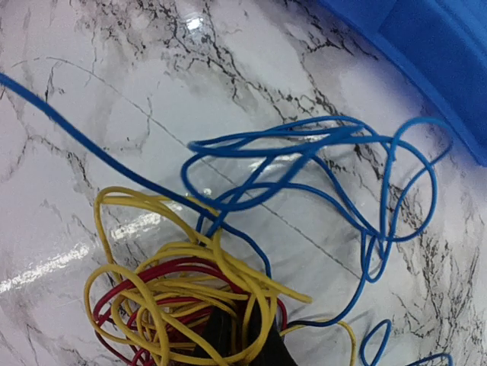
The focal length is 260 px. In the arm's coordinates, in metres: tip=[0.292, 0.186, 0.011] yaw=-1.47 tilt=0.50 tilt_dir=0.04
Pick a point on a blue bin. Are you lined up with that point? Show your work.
Blue bin: pixel (434, 40)
Going straight down, the gripper lands at: (240, 314)
Offset right in the picture ≈ 0.063 m
Offset up in the picture ≈ 0.095 m
Picture right, in the arm's axes = (cos(yaw), sin(yaw)) = (cos(-1.47), sin(-1.47)) = (0.101, -0.995)
Picture up, in the arm's axes = (-sin(yaw), cos(yaw)) = (0.995, 0.101)
Move = offset right × picture right + offset up × picture up = 0.063 × (0.101, -0.995) + 0.095 × (0.995, 0.101) = (0.101, -0.053) m
Goal = tip + move = (0.292, 0.186) + (0.101, -0.053) = (0.393, 0.133) m
Distance to move = √(0.101² + (-0.053)²) = 0.114 m
Lined up (within 0.02 m)? 0.114 ≥ 0.02, so no
